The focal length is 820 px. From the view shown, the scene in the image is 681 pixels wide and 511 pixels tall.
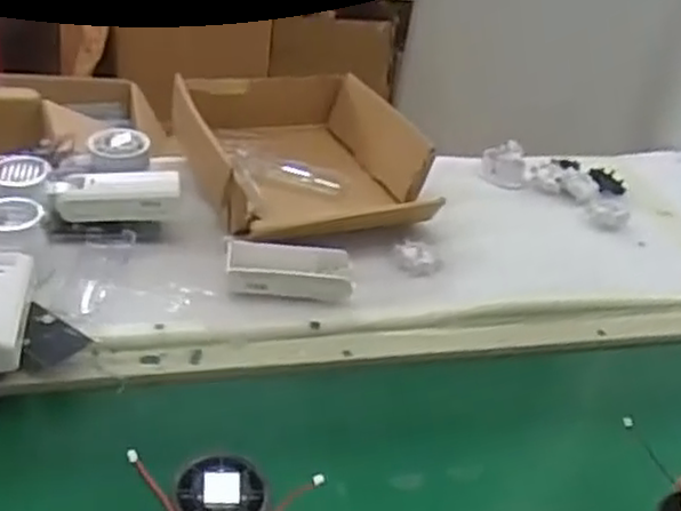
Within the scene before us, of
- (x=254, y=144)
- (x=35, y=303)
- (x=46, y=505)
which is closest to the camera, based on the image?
(x=46, y=505)

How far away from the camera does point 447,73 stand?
1.70 meters

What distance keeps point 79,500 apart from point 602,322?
0.47m

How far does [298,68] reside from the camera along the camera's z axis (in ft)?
7.52

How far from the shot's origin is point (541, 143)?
59.65 inches

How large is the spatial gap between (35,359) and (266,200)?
293mm

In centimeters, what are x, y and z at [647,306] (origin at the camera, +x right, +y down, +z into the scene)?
(28.0, 4.7, 75.9)

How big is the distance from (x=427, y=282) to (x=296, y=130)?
0.28m

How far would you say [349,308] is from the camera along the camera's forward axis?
687 mm

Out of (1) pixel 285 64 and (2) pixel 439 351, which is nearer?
(2) pixel 439 351

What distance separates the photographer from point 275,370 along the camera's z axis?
62.9 cm

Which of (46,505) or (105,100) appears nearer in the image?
(46,505)

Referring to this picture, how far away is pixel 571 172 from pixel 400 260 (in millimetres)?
292

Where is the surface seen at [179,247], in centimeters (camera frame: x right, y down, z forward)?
(-14.2, -0.7, 72.0)

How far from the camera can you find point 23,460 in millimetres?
546

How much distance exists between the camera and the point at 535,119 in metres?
1.50

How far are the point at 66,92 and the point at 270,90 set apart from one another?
2.772 feet

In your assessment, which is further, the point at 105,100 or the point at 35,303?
the point at 105,100

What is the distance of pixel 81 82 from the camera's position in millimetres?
1590

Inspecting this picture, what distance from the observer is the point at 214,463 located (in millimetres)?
481

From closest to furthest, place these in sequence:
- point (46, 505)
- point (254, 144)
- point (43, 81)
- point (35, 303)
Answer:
point (46, 505)
point (35, 303)
point (254, 144)
point (43, 81)

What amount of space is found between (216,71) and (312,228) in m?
1.30

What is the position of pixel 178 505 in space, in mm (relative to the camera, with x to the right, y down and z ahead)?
(-91, 140, 455)
